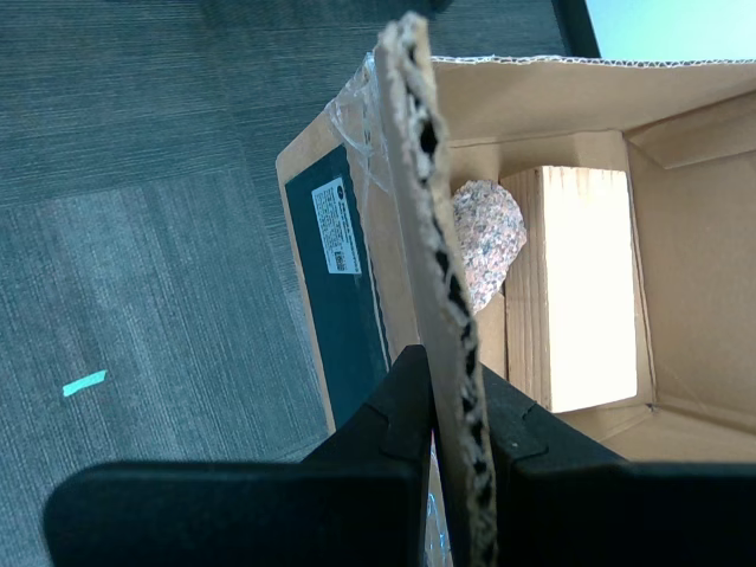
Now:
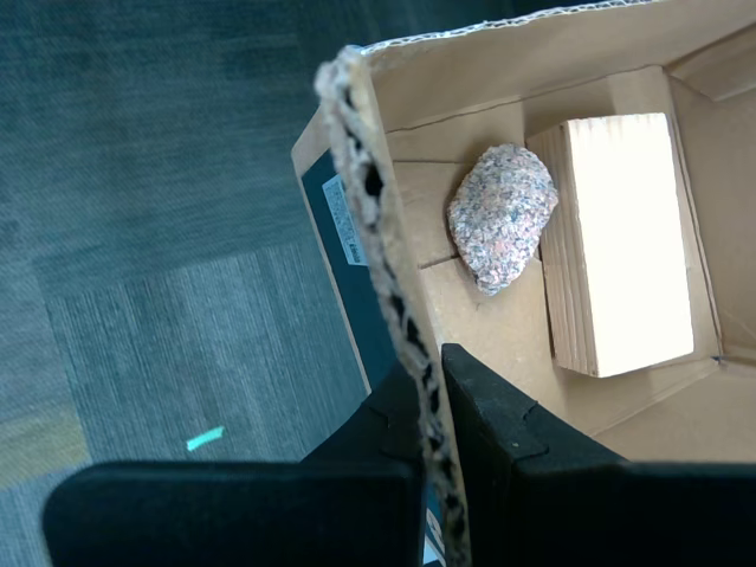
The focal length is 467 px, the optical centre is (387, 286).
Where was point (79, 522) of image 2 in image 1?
on the gripper
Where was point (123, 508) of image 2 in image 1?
on the gripper
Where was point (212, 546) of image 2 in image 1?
on the gripper
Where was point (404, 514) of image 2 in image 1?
on the gripper
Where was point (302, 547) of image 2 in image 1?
on the gripper
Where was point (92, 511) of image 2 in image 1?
on the gripper
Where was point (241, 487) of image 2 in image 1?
on the gripper
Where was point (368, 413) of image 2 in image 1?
on the gripper
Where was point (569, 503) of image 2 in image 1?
on the gripper
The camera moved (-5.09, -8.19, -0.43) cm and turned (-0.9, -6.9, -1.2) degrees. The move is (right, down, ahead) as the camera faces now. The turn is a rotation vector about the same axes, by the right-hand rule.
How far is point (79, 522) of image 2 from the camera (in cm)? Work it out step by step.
Same point in image 1: it moves with the camera, so can't triangulate
Depth: about 3.4 cm
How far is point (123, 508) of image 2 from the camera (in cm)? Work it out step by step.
Same point in image 1: it moves with the camera, so can't triangulate
Depth: about 3.4 cm
